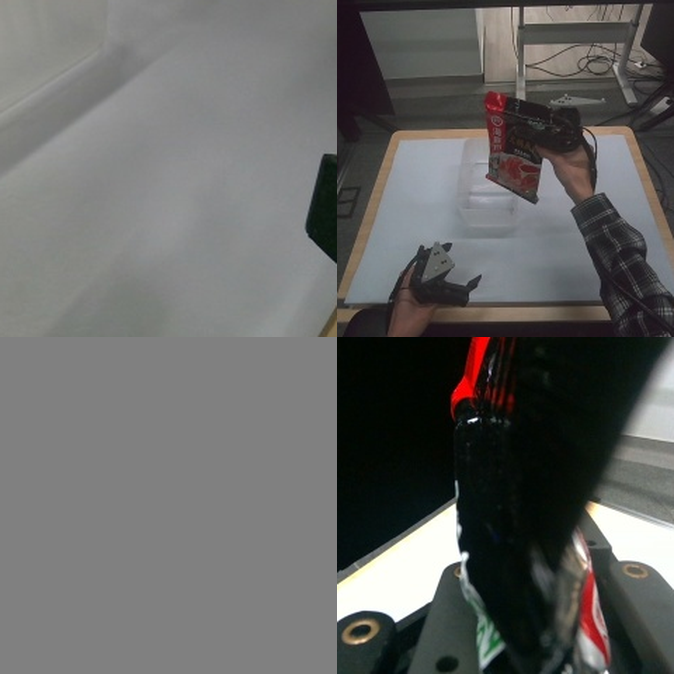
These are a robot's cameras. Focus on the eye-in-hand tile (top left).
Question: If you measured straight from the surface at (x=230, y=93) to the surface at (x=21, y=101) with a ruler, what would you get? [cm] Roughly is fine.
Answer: roughly 13 centimeters

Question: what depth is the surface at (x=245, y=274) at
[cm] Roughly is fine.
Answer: roughly 15 centimeters

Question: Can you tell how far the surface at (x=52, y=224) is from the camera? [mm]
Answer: roughly 158 millimeters

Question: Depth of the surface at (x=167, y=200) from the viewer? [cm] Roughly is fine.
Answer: roughly 17 centimeters

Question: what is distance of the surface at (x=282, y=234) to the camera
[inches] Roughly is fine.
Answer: roughly 6 inches

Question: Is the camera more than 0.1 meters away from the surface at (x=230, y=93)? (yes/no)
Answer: yes

